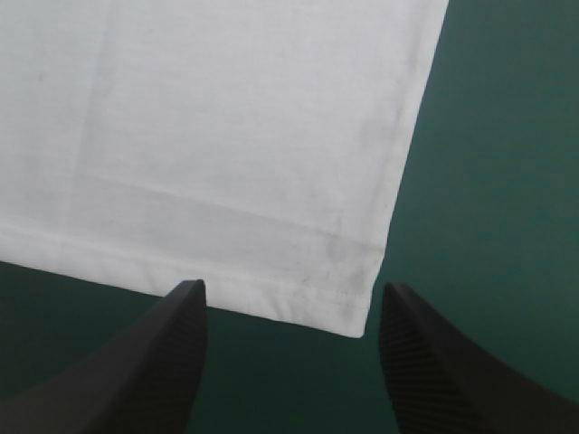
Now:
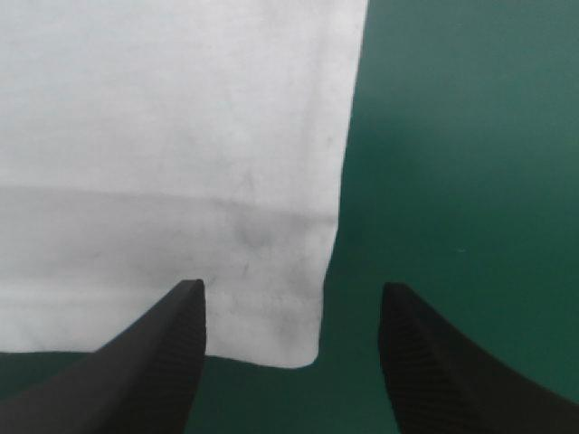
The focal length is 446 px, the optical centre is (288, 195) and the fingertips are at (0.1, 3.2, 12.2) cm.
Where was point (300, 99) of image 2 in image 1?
[372, 183]
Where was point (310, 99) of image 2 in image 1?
[377, 183]
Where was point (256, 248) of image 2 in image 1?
[336, 262]
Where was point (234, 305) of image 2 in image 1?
[318, 294]
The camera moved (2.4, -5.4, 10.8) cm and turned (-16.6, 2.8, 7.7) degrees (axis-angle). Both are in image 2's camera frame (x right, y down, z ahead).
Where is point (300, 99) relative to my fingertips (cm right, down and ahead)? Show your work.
Match in image 1: (372, 183)
Lens distortion: small
With the camera's turn undone = (372, 183) rotated by (16.6, -2.8, -7.7) degrees = (342, 39)
Disparity in y = 39 − 99 = -60 px
Pixels from centre = 39 − 195 = -156 px
Depth = (focal length × move down − pixels from centre × move ahead) ÷ disparity = (446 × (-5.4) − (-156) × 10.8) ÷ (-60) = (-2408.4 − (-1684.8)) ÷ (-60) = -723.6 ÷ (-60) = 12.1 cm
Right of the camera = (x − centre x) × depth ÷ focal length = (300 − 288) × 12.1 ÷ 446 = 0.3 cm
Down from the camera = (y − centre y) × depth ÷ focal length = (99 − 195) × 12.1 ÷ 446 = -2.6 cm
From the fingertips = (right, down, depth) − fingertips = (0.3, -2.6, 12.1) − (0.1, 3.2, 12.2) = (0.2, -5.8, -0.1) cm
Between the fingers? no
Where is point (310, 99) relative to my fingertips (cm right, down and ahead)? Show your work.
Match in image 1: (377, 183)
Lens distortion: small
With the camera's turn undone = (377, 183) rotated by (16.6, -2.8, -7.7) degrees = (347, 39)
Disparity in y = 39 − 99 = -60 px
Pixels from centre = 39 − 195 = -156 px
Depth = (focal length × move down − pixels from centre × move ahead) ÷ disparity = (446 × (-5.4) − (-156) × 10.8) ÷ (-60) = (-2408.4 − (-1684.8)) ÷ (-60) = -723.6 ÷ (-60) = 12.1 cm
Right of the camera = (x − centre x) × depth ÷ focal length = (310 − 288) × 12.1 ÷ 446 = 0.6 cm
Down from the camera = (y − centre y) × depth ÷ focal length = (99 − 195) × 12.1 ÷ 446 = -2.6 cm
From the fingertips = (right, down, depth) − fingertips = (0.6, -2.6, 12.1) − (0.1, 3.2, 12.2) = (0.5, -5.8, -0.1) cm
Between the fingers? no
